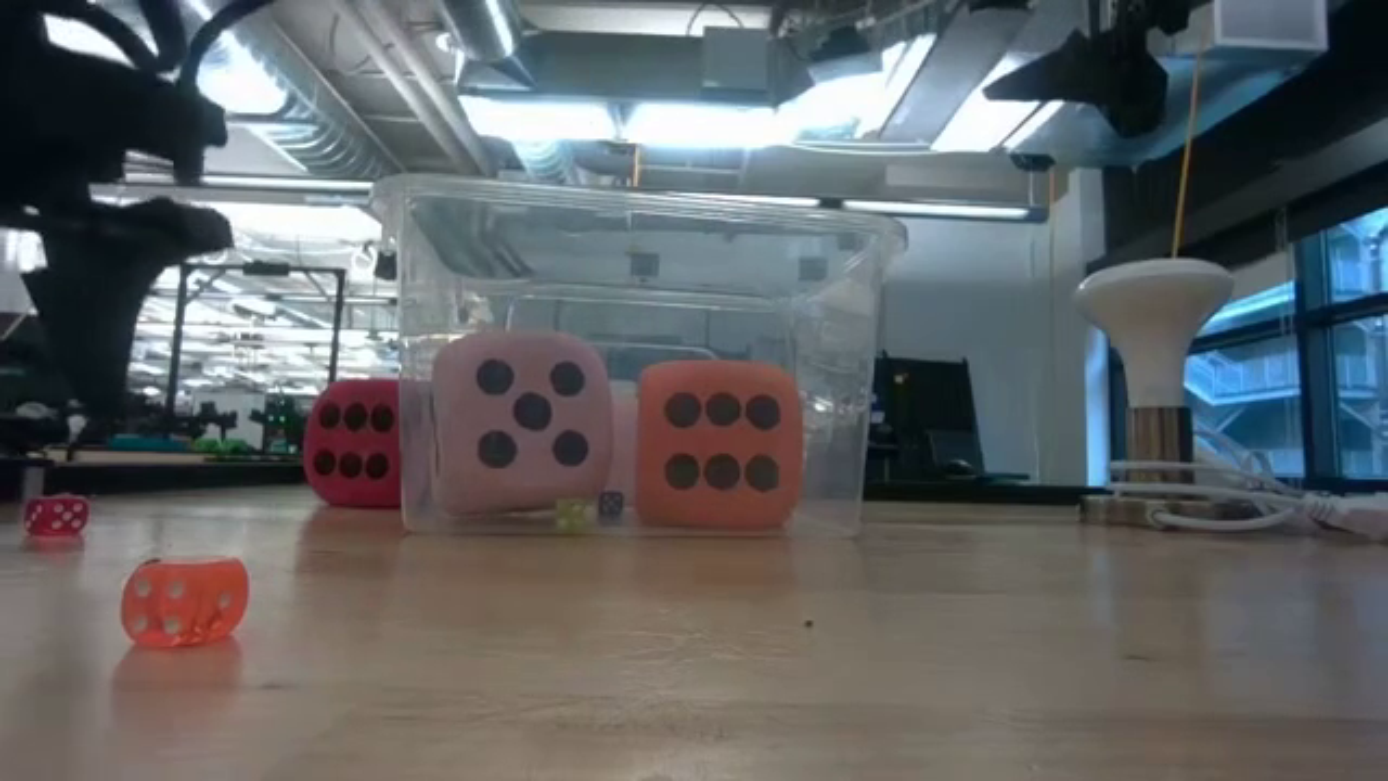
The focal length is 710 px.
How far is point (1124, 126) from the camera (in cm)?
44.9
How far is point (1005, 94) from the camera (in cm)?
44.4
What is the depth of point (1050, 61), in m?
0.444
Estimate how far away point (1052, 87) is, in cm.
43.2
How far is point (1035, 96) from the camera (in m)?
0.440
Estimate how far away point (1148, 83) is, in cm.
42.8
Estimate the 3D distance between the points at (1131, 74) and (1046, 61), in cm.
5.4
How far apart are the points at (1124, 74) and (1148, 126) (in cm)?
3.6
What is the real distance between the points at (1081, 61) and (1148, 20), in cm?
3.8
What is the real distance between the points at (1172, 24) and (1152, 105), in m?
0.051
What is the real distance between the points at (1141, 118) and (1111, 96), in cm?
3.0
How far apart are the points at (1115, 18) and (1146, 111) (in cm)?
6.0
